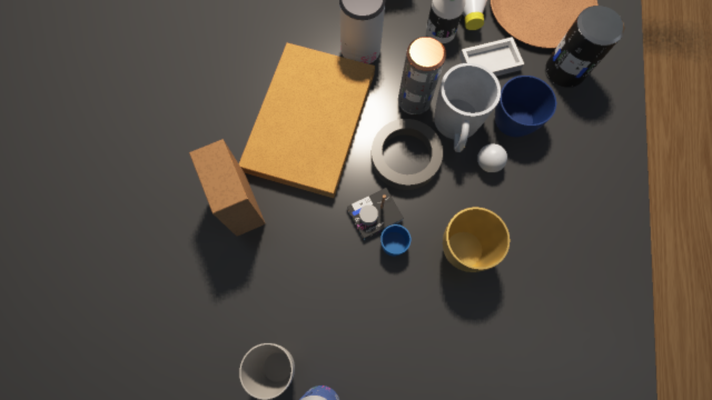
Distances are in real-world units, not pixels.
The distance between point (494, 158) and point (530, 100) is 0.132 m.
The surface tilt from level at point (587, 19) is 2°.
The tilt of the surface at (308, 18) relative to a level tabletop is 0°.
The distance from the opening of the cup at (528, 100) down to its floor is 0.061 m.
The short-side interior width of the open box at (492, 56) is 0.042 m.
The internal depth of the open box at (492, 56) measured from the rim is 0.013 m.
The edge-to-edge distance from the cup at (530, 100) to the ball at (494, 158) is 0.029 m.
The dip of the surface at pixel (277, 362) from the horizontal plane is 0°.
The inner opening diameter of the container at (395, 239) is 0.039 m.
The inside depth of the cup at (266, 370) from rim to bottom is 0.090 m.
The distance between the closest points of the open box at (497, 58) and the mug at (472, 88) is 0.033 m.
